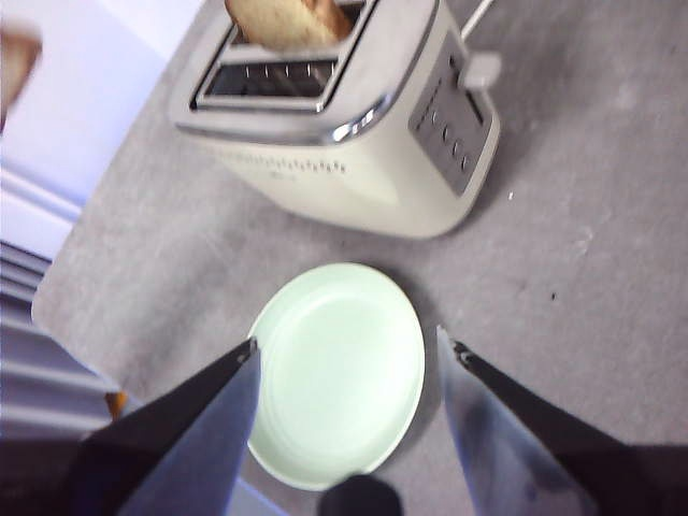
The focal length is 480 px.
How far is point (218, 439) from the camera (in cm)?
9.7
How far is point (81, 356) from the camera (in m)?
0.665
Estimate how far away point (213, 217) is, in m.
0.643
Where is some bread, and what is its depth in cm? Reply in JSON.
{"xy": [273, 24], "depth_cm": 39.7}
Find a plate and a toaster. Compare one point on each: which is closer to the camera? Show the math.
Plate: pixel (338, 333), depth: about 47.0 cm
Toaster: pixel (363, 133), depth: about 31.5 cm
Comparison: 31.5 < 47.0
Closer to the camera: toaster
